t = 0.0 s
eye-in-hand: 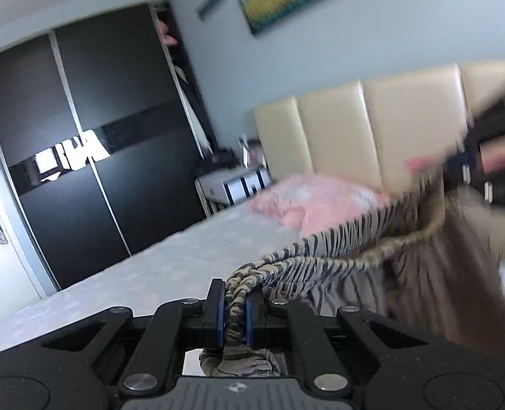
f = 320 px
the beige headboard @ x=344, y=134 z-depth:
143cm
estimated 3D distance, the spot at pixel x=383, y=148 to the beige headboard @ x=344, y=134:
23cm
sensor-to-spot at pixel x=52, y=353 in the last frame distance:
6cm
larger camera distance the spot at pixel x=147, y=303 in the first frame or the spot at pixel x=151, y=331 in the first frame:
The spot at pixel x=147, y=303 in the first frame
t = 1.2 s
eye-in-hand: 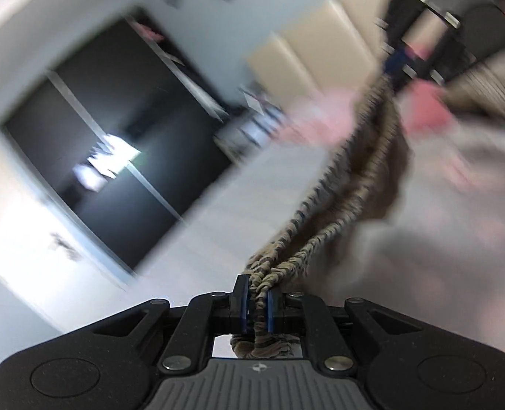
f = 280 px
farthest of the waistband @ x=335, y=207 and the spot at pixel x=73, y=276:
The spot at pixel x=73, y=276
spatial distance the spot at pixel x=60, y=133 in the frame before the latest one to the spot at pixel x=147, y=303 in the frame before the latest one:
178cm
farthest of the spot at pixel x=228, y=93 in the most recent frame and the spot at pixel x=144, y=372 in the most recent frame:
The spot at pixel x=228, y=93 in the most recent frame
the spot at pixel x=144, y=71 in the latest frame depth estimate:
219cm
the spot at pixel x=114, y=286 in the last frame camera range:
223cm
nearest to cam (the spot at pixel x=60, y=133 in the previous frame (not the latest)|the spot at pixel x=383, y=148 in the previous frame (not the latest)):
The spot at pixel x=383, y=148 in the previous frame (not the latest)
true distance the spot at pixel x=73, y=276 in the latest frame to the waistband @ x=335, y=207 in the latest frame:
261cm
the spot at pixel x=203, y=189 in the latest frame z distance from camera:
254cm
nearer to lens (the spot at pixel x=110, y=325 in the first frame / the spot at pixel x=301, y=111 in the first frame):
The spot at pixel x=110, y=325 in the first frame
